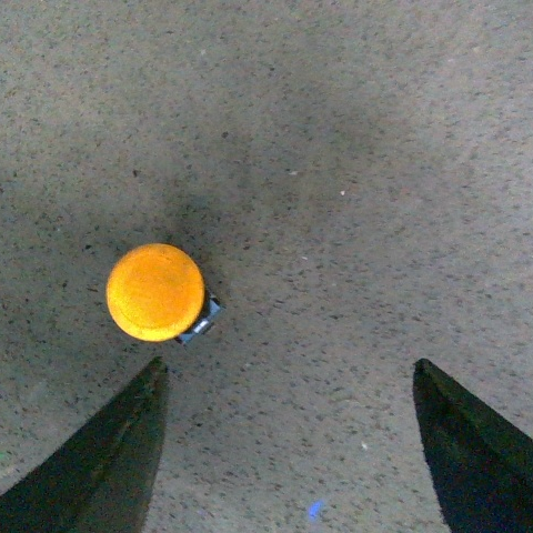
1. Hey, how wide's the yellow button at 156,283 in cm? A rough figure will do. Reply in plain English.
Close to 4 centimetres.
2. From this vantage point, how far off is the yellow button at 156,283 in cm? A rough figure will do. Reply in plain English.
The yellow button at 156,283 sits about 17 centimetres away.
